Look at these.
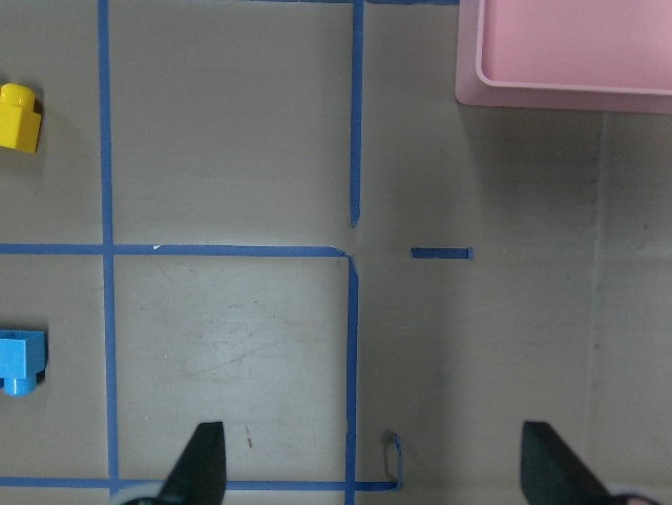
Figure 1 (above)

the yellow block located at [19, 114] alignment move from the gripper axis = Left 0.301 m, up 0.150 m.
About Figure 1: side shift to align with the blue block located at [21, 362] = Left 0.311 m.
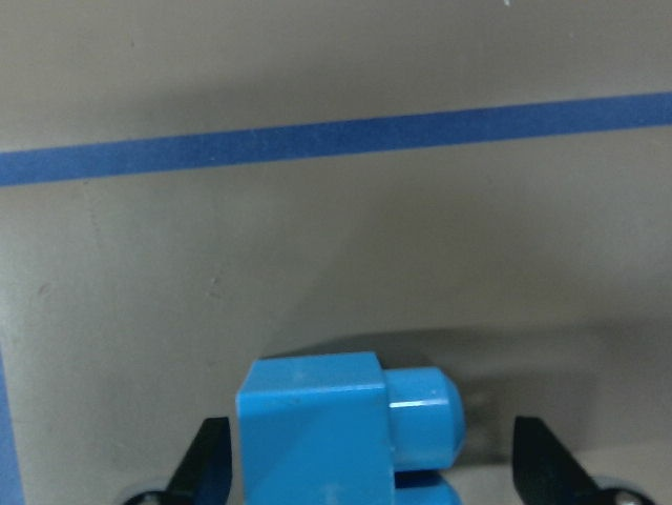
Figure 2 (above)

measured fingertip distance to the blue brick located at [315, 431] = 0.045 m.
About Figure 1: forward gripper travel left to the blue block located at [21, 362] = 0.284 m.
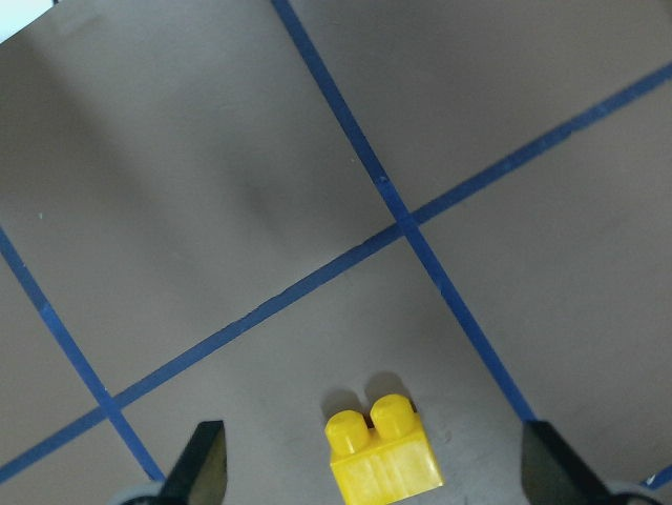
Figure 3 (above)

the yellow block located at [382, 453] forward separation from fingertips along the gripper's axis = 0.133 m.
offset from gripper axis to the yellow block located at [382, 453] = Right 0.014 m, down 0.081 m.
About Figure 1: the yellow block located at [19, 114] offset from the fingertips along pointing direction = 0.292 m.
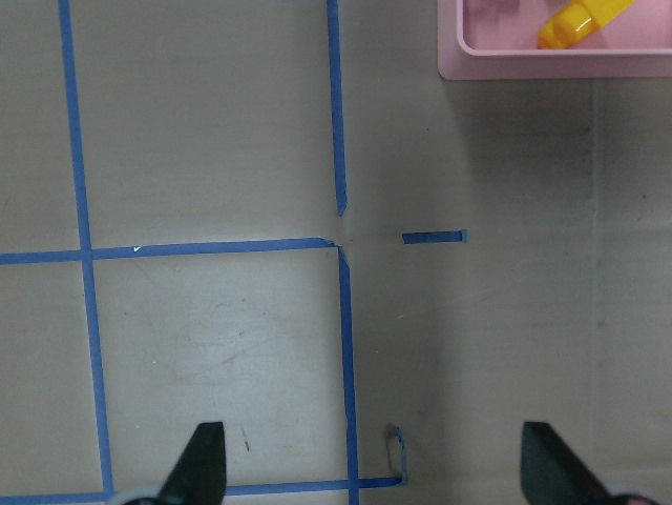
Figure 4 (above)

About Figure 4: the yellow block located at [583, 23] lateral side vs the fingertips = Right.
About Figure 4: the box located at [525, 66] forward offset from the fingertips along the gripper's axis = 0.262 m.
